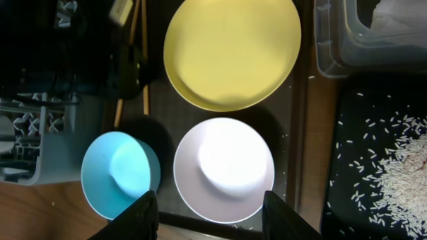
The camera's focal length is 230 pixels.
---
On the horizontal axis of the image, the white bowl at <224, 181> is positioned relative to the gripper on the right.
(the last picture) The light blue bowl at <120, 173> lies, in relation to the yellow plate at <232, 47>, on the left side of it in the image.
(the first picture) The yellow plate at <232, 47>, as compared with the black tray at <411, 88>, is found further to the left in the image.
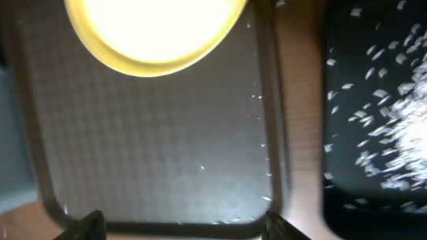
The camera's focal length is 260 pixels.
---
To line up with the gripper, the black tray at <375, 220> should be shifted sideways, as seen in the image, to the left.
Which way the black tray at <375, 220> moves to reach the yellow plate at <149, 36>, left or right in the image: left.
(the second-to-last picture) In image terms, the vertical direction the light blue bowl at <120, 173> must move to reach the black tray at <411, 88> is up.
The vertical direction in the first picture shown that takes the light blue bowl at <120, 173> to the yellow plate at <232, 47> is up.
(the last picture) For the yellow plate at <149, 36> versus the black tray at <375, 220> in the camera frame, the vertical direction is up.
